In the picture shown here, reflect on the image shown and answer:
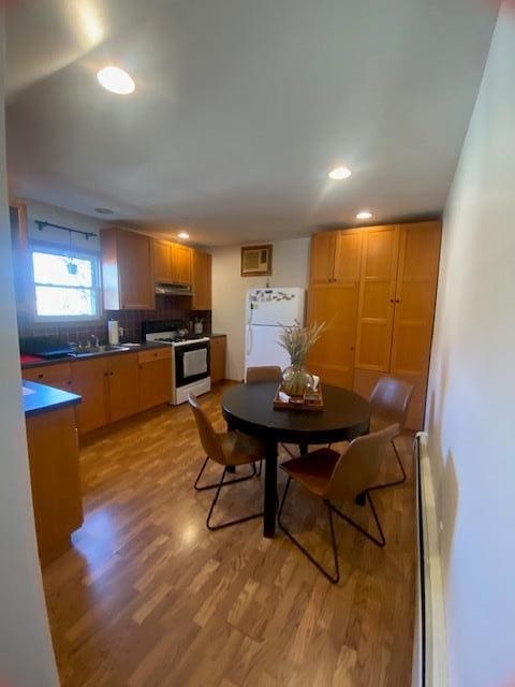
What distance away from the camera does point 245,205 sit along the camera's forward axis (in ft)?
9.68

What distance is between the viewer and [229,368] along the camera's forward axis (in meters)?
5.16

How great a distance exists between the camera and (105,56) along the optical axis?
1165 millimetres

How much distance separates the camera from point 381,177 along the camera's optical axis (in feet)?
7.27

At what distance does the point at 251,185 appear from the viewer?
2.45 metres

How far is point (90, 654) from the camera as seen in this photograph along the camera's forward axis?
1.15 meters

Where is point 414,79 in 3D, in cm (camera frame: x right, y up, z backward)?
(69, 116, -126)

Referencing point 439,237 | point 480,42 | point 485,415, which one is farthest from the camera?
point 439,237

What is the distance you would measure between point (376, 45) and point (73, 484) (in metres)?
2.54

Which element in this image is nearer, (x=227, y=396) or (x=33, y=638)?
(x=33, y=638)

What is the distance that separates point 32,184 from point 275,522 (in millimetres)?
3305

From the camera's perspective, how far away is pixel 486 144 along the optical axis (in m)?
1.14

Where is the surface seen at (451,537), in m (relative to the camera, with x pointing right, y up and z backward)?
(0.76, -0.76, -1.12)

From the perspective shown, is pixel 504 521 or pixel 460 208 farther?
pixel 460 208

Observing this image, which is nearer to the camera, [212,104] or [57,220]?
[212,104]

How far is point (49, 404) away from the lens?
1.47m

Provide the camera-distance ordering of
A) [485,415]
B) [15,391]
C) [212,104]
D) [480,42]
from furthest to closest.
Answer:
[212,104], [480,42], [485,415], [15,391]

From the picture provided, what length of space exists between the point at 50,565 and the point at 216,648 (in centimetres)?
101

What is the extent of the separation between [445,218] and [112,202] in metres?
3.25

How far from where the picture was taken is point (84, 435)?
9.77 ft

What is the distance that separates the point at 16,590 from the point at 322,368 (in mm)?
3384

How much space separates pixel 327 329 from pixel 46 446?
3025mm

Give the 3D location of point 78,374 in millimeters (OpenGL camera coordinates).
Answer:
(-1732, -296, -2768)
